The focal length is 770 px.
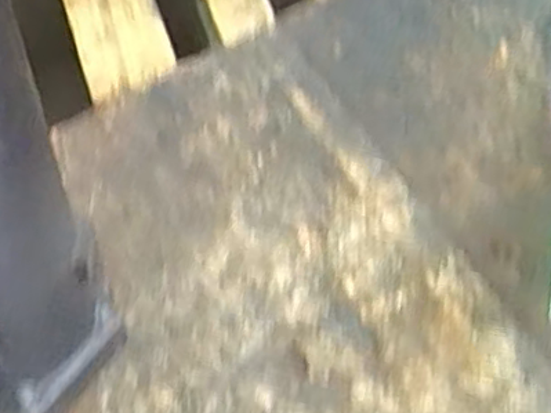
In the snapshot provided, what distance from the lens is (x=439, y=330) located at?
1.913 feet

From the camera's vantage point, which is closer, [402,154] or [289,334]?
[289,334]

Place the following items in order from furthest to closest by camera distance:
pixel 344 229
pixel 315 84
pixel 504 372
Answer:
pixel 315 84 > pixel 344 229 > pixel 504 372

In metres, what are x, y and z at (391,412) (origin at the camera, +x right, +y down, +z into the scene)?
(0.085, 0.150, 0.559)

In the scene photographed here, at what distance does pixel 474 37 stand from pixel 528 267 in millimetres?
222

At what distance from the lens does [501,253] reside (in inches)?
23.94

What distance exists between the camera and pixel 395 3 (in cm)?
72.2

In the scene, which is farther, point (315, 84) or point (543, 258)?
point (315, 84)

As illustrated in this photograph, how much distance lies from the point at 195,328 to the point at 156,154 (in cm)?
16.5

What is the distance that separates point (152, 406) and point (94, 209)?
17.3 cm

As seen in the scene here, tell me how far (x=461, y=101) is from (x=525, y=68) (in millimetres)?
64

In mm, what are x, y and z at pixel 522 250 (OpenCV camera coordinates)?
(193, 35, 607)

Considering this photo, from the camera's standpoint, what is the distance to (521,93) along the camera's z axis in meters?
0.676

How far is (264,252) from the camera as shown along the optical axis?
0.618 m

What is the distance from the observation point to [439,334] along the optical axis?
0.582m

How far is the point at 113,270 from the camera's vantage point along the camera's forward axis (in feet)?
2.027

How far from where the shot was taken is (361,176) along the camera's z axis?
642mm

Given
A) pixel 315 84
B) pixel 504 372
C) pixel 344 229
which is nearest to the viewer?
pixel 504 372

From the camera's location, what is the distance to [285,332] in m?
0.589

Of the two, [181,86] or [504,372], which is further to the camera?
[181,86]

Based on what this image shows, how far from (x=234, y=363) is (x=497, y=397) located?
0.195 metres

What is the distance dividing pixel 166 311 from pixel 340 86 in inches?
10.03

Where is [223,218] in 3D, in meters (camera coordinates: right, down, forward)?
(-0.043, 0.010, 0.638)
